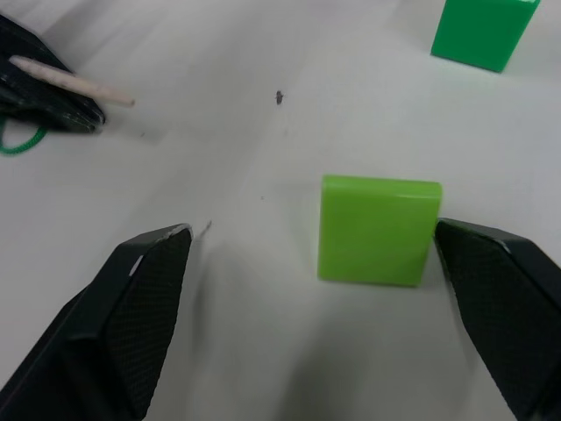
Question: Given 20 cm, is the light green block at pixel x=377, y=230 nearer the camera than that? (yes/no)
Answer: yes

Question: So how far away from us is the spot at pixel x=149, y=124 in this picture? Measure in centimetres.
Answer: 13.6 cm

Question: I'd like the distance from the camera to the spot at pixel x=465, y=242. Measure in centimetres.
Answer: 8.3 cm

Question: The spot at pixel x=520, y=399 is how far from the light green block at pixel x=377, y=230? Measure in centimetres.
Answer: 4.4 cm

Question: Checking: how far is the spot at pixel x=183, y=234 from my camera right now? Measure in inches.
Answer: 3.9 in

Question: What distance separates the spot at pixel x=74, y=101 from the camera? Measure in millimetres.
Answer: 132 mm

